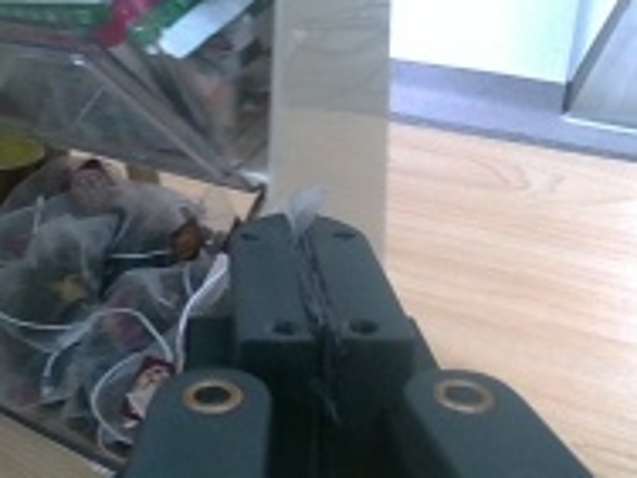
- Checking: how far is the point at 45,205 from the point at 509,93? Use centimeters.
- 171.6 cm
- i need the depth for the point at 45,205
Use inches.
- 11.2 in
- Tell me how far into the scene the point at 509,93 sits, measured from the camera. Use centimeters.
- 186.6 cm
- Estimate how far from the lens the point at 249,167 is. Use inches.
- 8.4 in
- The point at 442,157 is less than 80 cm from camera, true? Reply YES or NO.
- YES
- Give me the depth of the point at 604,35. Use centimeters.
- 204.3 cm
